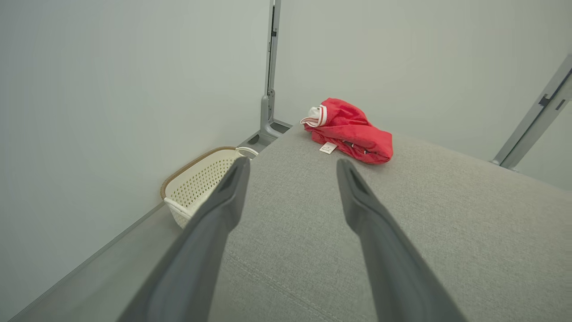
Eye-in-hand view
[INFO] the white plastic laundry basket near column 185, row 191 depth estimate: 67.7 centimeters.
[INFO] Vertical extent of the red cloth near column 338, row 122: 7.2 centimeters.
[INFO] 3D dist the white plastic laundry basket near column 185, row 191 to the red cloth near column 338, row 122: 51.5 centimeters.
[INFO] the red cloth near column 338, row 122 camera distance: 44.2 centimeters.
